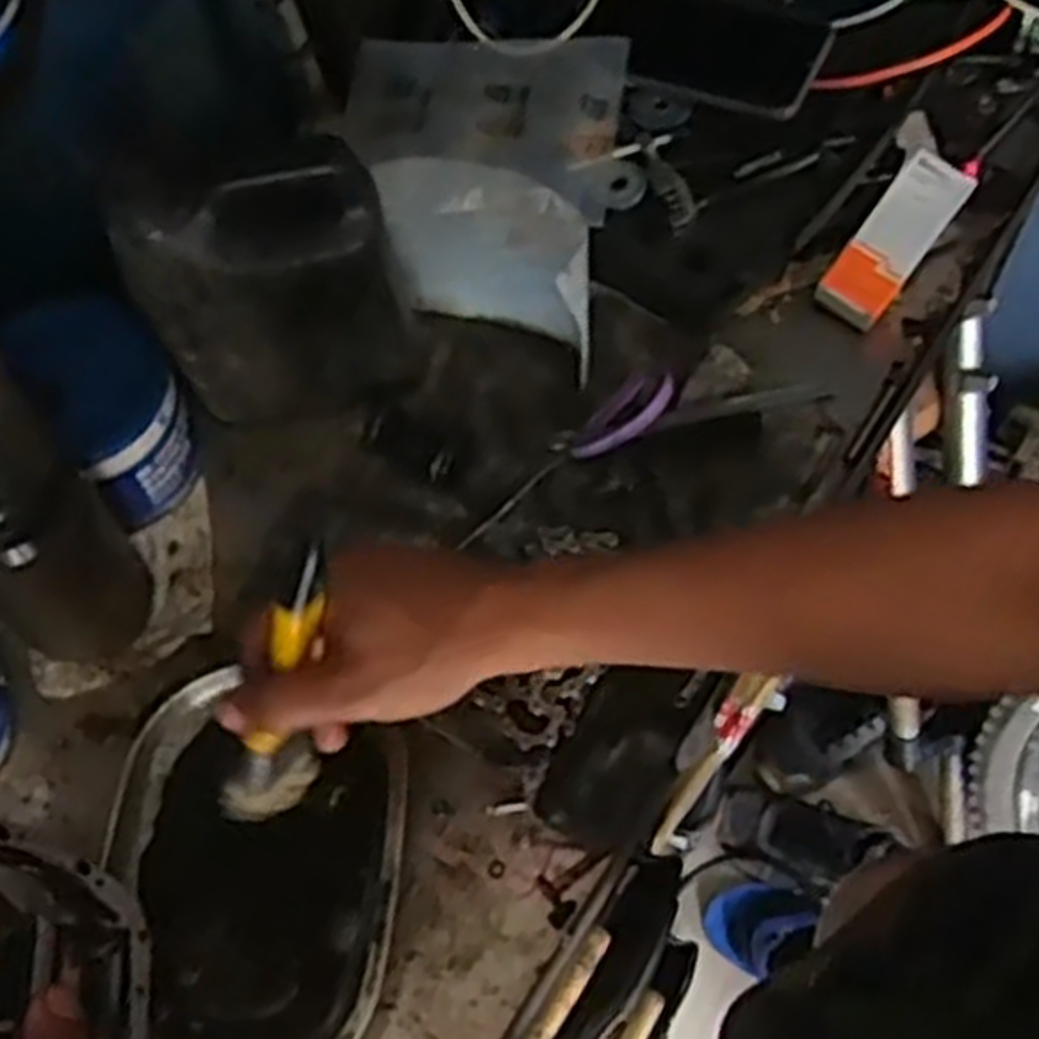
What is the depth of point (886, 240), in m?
0.725
